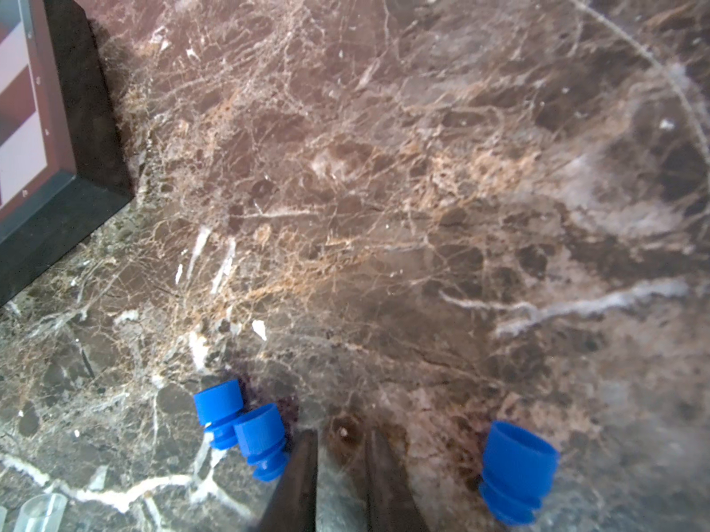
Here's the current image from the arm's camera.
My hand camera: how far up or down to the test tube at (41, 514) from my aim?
Down by 7.2cm.
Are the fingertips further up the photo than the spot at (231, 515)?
Yes.
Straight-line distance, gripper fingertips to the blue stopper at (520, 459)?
About 5.0cm.
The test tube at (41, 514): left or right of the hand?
Left.
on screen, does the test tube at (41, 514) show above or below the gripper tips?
Below.
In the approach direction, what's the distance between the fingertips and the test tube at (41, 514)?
About 1.5cm.
